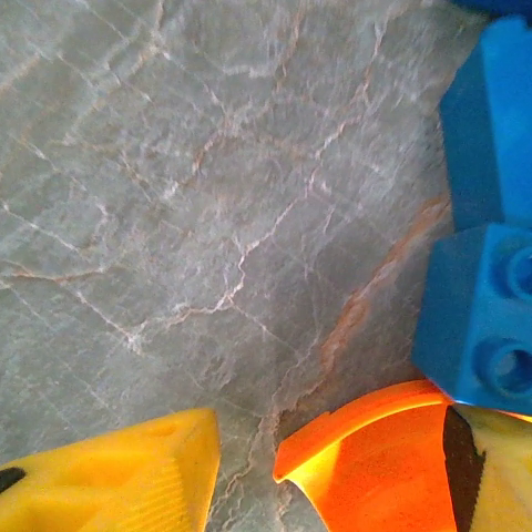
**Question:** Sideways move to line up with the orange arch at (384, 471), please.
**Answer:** Something like 1.4 cm right.

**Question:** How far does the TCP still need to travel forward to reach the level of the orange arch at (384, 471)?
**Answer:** Approx. 0.8 cm.

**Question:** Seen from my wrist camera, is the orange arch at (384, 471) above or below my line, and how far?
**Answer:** The orange arch at (384, 471) is 2.3 cm down.

